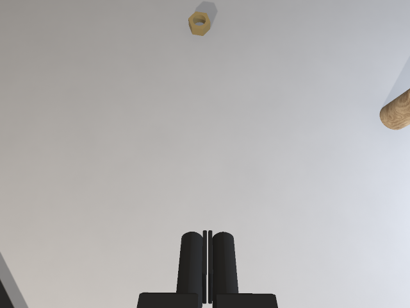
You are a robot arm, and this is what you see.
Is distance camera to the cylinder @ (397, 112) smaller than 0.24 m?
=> no
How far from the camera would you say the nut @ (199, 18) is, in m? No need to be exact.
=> 0.37 m.
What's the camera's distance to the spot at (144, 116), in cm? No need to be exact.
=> Roughly 34 cm from the viewpoint.
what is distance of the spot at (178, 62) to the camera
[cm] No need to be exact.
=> Depth: 36 cm.
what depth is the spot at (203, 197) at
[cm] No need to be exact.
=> Depth: 32 cm.
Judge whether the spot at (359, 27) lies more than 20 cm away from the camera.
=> yes
